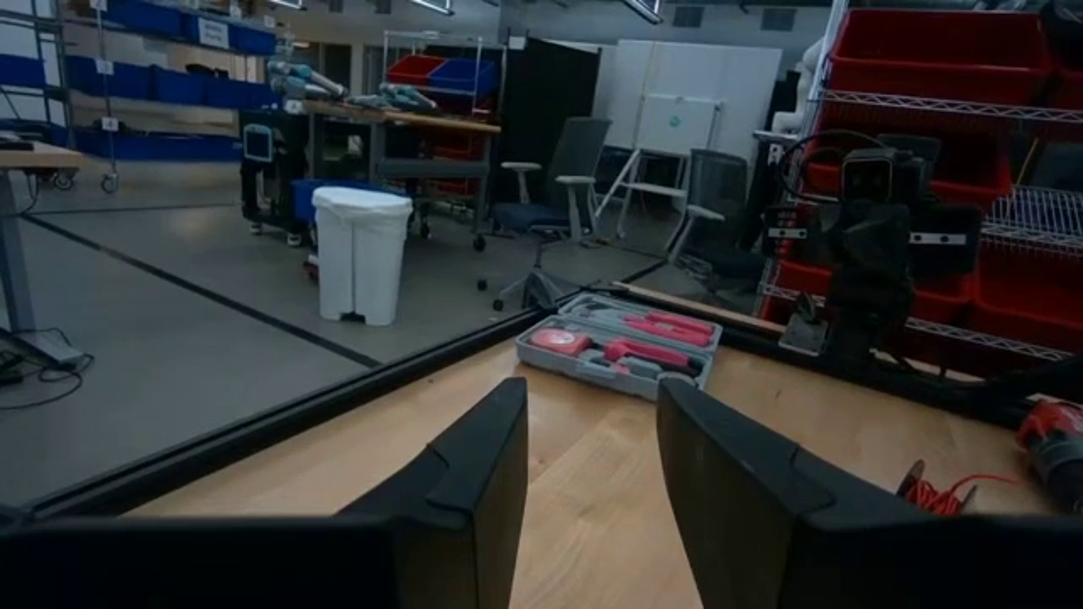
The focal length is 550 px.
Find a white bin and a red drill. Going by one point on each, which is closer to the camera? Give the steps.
White bin: at (362, 217), depth ≈ 250.9 cm
Red drill: at (1051, 432), depth ≈ 49.3 cm
Compare the depths: 49.3 < 250.9
Answer: red drill
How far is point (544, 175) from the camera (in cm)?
363.2
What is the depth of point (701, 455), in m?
0.08
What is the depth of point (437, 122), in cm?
369.4
